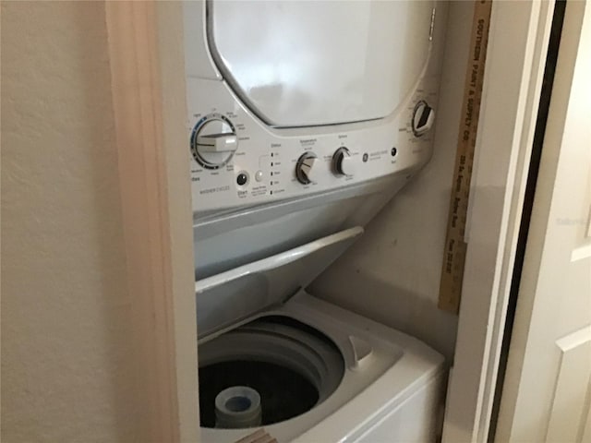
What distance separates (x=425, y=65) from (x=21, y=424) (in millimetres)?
1018

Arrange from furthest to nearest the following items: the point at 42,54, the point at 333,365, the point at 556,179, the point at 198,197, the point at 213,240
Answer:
1. the point at 333,365
2. the point at 556,179
3. the point at 213,240
4. the point at 198,197
5. the point at 42,54

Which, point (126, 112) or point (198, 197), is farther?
point (198, 197)

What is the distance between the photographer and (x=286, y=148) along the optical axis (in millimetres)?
970

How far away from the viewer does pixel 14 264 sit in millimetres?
460

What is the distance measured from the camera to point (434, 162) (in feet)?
4.38

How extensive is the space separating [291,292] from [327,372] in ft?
0.83

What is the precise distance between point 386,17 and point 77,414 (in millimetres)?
870

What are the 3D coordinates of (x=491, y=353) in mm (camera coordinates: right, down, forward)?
(459, 308, 1295)

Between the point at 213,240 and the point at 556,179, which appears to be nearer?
the point at 213,240

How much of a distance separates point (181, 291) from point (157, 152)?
0.46ft

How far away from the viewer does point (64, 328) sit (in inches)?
20.0

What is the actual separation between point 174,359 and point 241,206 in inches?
16.4

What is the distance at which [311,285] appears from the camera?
5.62 feet

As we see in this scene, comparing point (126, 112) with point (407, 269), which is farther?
point (407, 269)

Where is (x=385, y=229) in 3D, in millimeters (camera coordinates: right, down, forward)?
(241, 21, 1480)

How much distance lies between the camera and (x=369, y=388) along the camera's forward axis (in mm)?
1245

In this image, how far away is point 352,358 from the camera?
1378mm

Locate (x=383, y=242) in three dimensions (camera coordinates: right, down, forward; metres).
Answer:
(0.24, 0.06, 1.49)

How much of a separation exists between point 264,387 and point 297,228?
56 centimetres

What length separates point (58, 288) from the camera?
1.62 feet

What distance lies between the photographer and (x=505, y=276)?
4.06 feet

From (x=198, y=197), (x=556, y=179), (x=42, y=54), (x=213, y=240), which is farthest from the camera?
(x=556, y=179)
